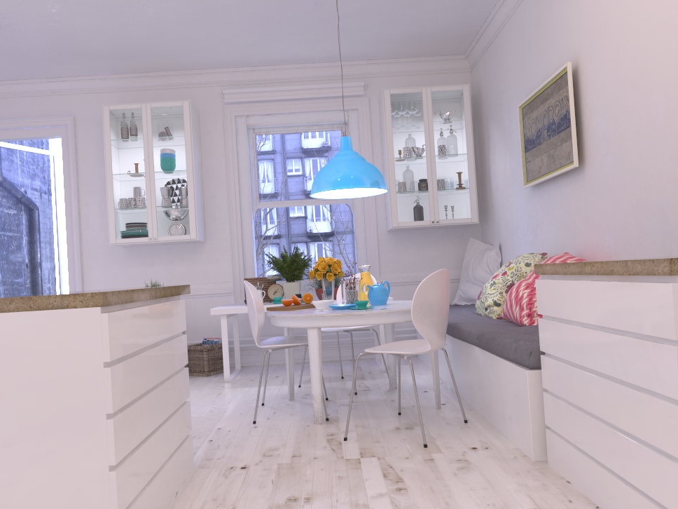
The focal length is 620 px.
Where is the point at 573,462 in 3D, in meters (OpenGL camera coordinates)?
(0.88, -0.78, -2.34)

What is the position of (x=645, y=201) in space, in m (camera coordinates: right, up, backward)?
(1.50, 0.26, -3.06)

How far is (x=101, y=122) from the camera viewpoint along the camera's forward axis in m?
6.15

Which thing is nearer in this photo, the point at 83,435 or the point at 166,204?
the point at 83,435

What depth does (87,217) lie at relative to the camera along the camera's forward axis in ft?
20.1

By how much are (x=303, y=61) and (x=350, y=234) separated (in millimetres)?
3838

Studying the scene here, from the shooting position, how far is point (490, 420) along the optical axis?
3.35 m

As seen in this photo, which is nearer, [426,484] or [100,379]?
[100,379]

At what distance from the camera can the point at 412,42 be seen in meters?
5.74

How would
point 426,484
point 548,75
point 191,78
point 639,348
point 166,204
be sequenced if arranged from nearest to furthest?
1. point 639,348
2. point 426,484
3. point 548,75
4. point 166,204
5. point 191,78

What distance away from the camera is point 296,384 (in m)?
4.86

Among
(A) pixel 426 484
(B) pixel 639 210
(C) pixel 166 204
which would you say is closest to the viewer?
(A) pixel 426 484

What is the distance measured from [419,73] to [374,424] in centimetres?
395

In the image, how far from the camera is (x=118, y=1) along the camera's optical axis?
14.9 feet

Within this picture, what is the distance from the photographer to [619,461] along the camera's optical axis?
1964mm

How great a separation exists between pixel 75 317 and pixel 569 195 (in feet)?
10.3

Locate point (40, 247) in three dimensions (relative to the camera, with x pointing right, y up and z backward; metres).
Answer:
(-3.32, 0.08, -6.87)

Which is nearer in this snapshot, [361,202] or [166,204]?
[166,204]

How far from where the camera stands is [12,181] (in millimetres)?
6614

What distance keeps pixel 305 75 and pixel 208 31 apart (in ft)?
4.12

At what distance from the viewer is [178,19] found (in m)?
4.91

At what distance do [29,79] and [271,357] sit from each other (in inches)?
142

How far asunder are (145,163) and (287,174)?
140cm
